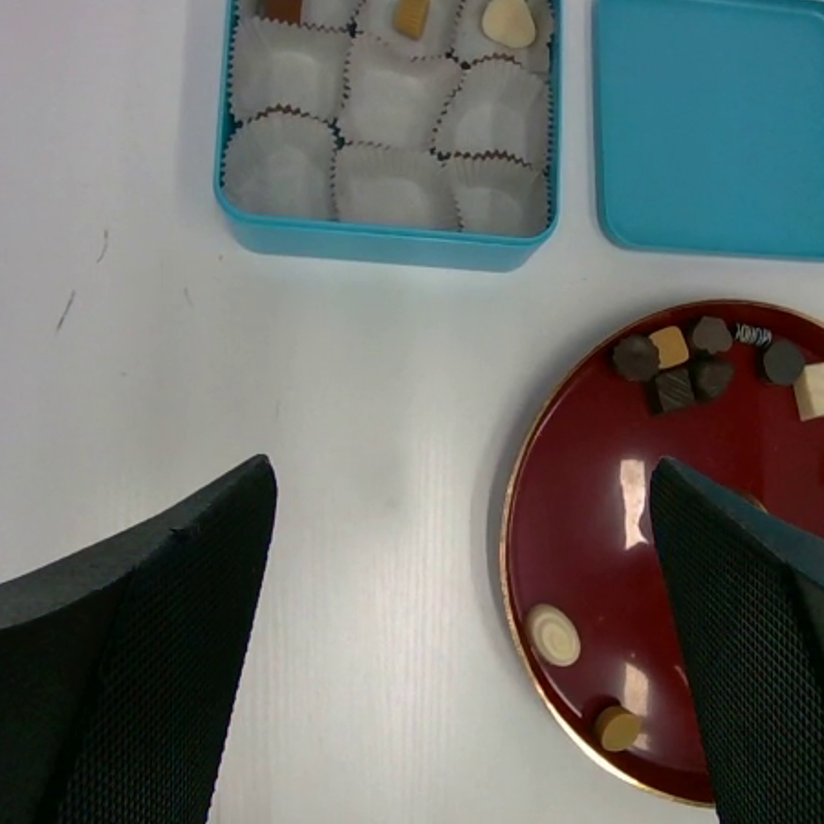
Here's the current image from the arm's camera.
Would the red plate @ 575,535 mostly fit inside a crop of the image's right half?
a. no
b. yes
b. yes
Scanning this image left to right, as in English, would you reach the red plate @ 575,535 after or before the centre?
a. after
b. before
a. after
